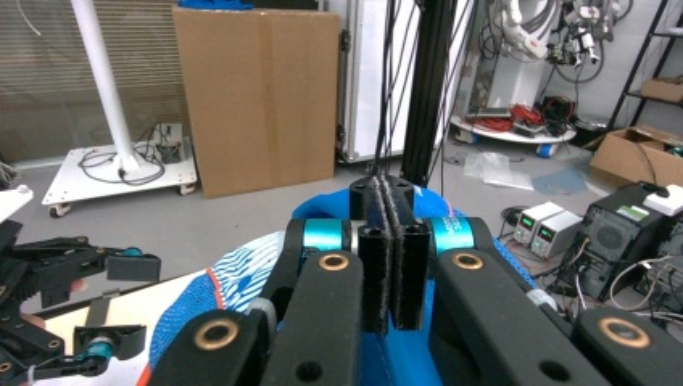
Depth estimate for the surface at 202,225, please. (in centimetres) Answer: 162
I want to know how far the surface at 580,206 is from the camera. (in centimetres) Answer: 196
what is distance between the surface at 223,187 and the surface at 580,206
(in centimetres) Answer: 198
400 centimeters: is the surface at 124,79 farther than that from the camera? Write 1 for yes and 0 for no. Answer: 0
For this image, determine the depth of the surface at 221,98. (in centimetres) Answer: 164
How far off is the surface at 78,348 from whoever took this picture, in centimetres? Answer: 23
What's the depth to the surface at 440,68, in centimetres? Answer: 120
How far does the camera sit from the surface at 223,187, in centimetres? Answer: 183
